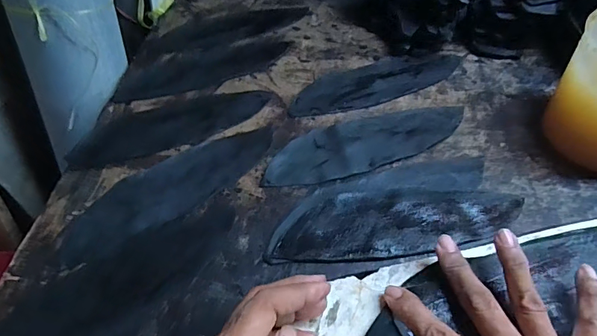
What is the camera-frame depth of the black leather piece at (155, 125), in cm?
44.6
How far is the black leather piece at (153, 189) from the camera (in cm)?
39.0
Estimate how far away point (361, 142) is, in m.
0.418
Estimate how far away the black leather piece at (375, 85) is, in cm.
48.4
